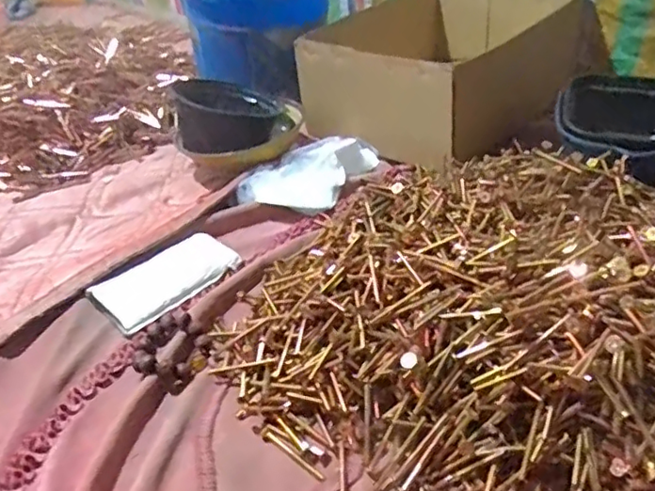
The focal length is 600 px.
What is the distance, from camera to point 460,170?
0.774 metres

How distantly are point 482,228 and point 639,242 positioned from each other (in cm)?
15.4

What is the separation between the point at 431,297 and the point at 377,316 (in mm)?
53

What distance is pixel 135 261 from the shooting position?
2.328 feet

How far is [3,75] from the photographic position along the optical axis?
1.070 meters

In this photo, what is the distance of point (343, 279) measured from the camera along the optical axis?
1.952 feet

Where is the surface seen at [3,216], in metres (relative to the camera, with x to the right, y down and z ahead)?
(-0.440, -0.039, 0.816)

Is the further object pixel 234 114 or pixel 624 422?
pixel 234 114

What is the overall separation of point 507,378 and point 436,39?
0.878 metres

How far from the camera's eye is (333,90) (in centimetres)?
93.2

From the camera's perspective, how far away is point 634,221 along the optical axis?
628mm

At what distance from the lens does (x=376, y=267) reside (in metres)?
0.591

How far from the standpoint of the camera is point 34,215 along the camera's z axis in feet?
2.657

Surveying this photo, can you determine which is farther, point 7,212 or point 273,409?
point 7,212

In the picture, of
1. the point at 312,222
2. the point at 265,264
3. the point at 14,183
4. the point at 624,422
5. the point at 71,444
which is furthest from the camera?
the point at 14,183

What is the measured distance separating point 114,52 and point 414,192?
819 mm

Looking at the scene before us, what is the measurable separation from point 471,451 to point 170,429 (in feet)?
0.861

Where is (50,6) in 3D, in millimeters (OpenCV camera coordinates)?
(-857, -741, 1861)

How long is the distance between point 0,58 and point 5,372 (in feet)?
2.441

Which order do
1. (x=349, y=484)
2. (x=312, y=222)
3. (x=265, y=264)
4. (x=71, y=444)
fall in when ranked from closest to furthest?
(x=349, y=484)
(x=71, y=444)
(x=265, y=264)
(x=312, y=222)

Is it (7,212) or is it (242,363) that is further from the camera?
(7,212)

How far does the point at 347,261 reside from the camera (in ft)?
1.978

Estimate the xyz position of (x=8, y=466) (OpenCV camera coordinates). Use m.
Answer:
(-0.272, 0.189, 0.515)
